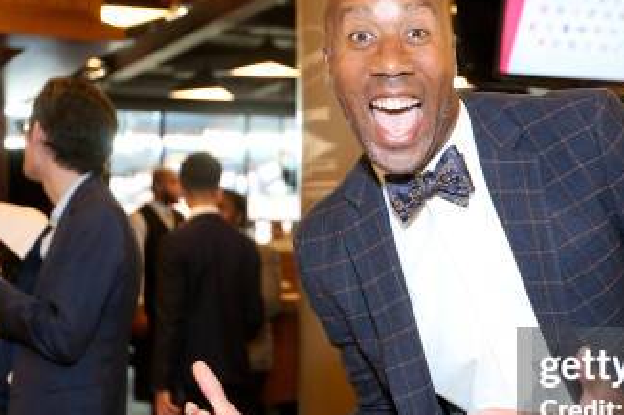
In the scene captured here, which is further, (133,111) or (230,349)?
(133,111)

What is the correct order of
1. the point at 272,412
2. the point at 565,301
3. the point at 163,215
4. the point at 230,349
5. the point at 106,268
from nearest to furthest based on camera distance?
1. the point at 565,301
2. the point at 106,268
3. the point at 230,349
4. the point at 163,215
5. the point at 272,412

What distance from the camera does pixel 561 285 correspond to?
1.70 meters

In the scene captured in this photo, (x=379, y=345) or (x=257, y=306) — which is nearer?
(x=379, y=345)

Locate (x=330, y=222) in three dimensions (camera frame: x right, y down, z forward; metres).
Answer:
(0.03, 0.03, 1.90)

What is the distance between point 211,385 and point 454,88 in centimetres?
60

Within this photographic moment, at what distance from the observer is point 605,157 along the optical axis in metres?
1.72

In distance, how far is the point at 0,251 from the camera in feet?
10.5

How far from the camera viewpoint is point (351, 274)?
6.02 ft

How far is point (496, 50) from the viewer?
4.96m

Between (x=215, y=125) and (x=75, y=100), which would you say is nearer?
(x=75, y=100)

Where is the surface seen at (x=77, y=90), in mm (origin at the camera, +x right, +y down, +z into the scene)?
(-634, -316, 3245)

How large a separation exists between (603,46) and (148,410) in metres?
5.06

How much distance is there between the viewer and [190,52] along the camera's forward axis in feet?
53.5

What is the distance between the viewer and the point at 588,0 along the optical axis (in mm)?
5065

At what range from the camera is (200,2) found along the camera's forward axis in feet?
38.0

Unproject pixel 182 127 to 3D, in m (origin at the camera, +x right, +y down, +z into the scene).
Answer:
(-2.39, -1.49, 22.03)

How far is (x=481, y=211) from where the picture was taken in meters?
1.80

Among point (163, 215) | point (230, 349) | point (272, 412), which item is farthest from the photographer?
point (272, 412)

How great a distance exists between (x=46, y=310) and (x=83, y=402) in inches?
10.3

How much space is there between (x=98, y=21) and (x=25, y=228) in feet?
5.80

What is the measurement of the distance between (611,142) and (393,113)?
34 centimetres

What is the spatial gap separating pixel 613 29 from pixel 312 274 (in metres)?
3.56
